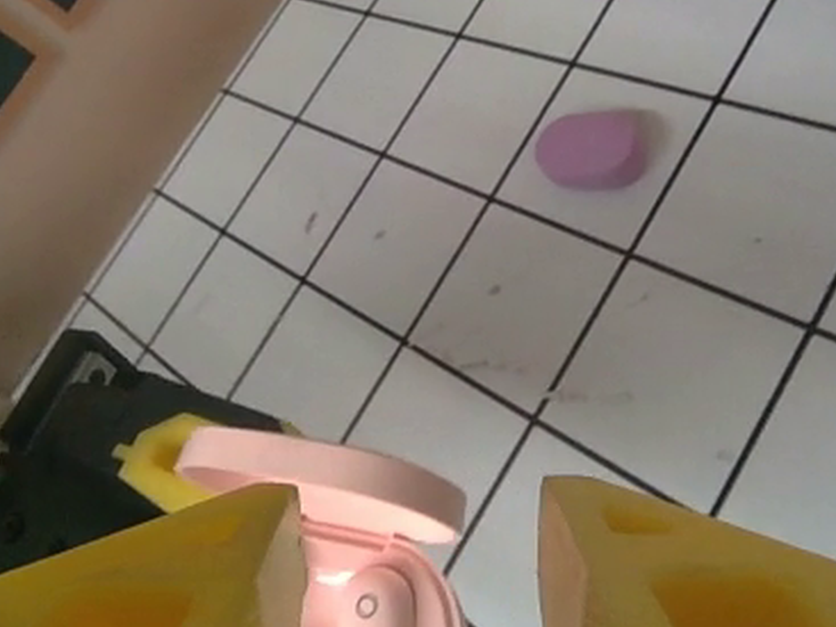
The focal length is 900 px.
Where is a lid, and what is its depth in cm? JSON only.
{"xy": [363, 491], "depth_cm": 15.8}
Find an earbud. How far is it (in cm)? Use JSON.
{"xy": [379, 612], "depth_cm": 17.1}
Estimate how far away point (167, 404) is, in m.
0.216
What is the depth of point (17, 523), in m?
0.209
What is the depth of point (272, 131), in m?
0.691
